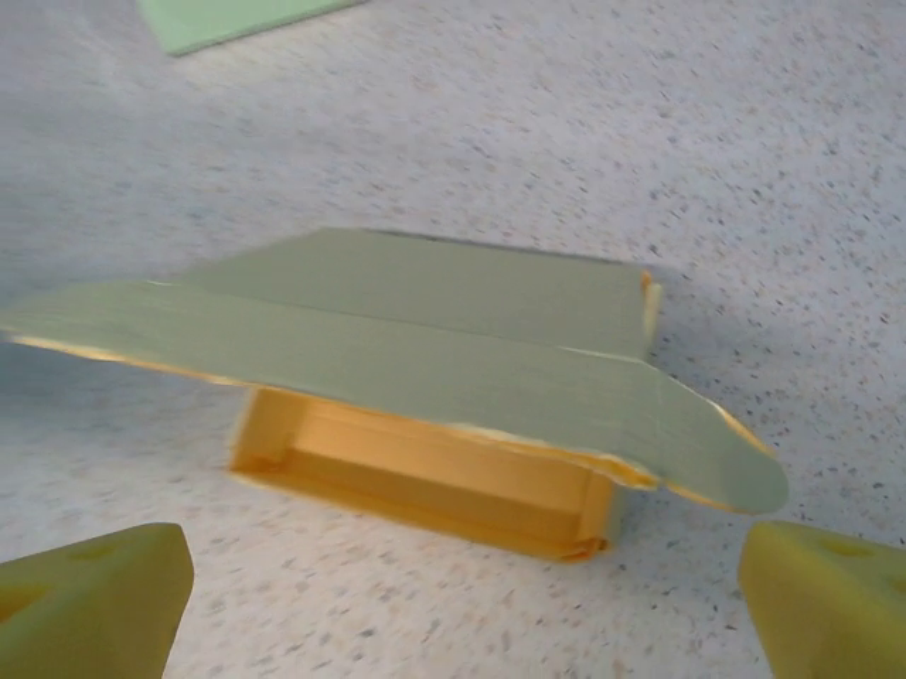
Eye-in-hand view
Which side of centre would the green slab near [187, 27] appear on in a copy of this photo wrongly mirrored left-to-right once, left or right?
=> Right.
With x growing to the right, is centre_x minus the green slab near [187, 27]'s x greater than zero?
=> Yes.
